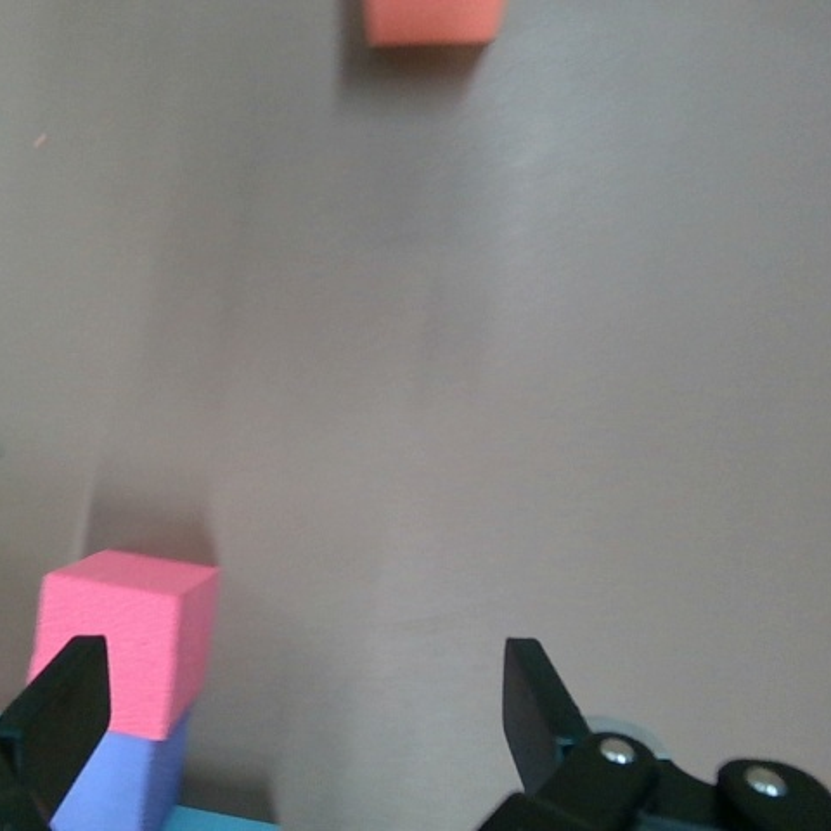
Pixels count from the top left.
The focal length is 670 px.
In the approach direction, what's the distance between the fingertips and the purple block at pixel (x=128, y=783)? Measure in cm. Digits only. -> 9.7
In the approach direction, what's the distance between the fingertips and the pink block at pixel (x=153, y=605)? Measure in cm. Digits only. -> 10.1
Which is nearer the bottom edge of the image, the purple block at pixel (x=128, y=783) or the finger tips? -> the purple block at pixel (x=128, y=783)
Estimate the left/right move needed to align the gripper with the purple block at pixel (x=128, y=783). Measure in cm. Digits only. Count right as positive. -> -7.8
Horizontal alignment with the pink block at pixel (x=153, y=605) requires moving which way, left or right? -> left
